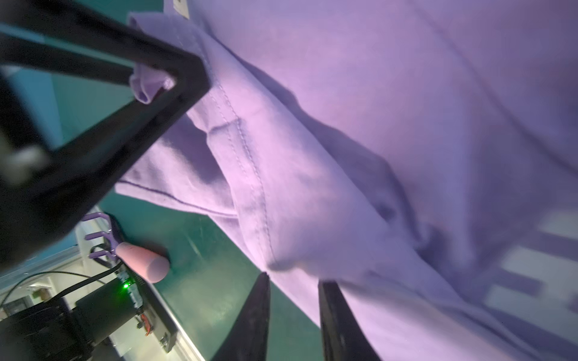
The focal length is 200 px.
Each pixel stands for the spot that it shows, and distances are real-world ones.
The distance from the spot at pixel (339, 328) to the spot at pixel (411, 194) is 52 millimeters.
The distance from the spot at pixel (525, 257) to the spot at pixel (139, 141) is 145 millimeters.
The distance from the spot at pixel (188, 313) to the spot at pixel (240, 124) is 261 millimeters.
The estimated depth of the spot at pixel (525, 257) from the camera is 70 millimeters.
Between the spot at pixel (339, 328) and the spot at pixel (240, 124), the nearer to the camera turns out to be the spot at pixel (339, 328).
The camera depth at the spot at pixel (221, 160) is 108 millimeters.
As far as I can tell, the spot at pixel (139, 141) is 79 millimeters from the camera.
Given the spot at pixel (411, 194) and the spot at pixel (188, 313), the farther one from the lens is the spot at pixel (188, 313).
